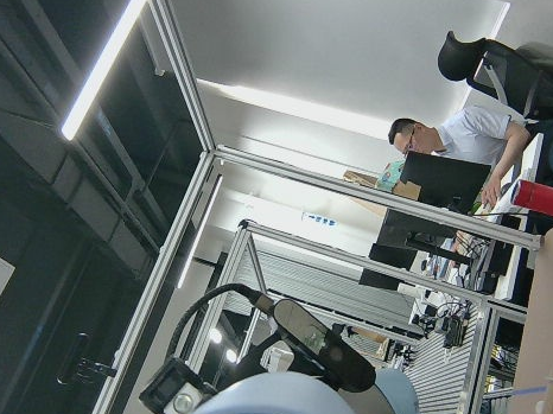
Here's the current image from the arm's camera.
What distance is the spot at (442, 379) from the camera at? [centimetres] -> roughly 220.7 centimetres
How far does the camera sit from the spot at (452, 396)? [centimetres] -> roughly 194.6 centimetres
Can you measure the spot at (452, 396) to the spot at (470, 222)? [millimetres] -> roughly 807 millimetres
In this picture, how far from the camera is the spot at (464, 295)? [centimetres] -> roughly 203.2 centimetres
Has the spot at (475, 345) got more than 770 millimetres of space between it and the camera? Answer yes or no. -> yes
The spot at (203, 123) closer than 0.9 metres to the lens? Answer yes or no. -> no
